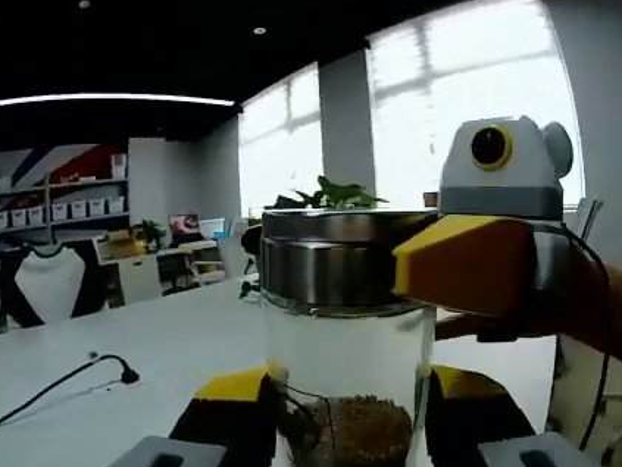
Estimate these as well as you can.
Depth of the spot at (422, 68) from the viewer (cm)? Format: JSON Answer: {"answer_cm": 224.4}
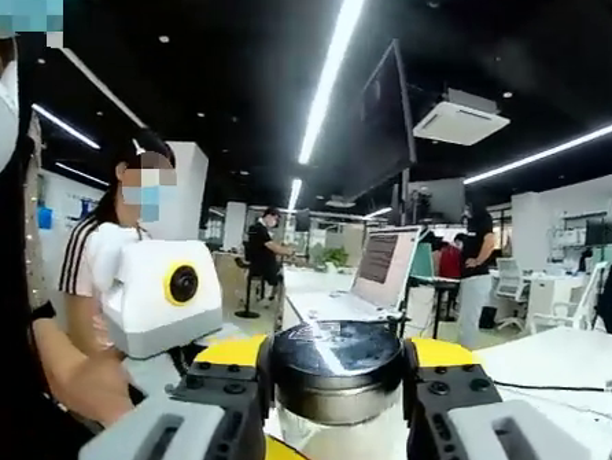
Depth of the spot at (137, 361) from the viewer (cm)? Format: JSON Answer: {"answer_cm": 13.2}
